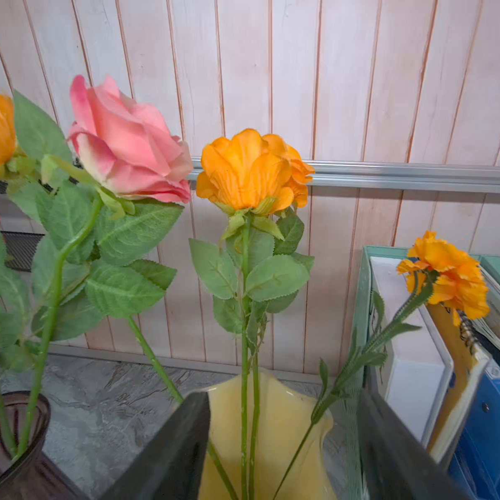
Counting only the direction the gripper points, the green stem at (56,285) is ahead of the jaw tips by 4 in.
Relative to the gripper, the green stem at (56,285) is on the left.
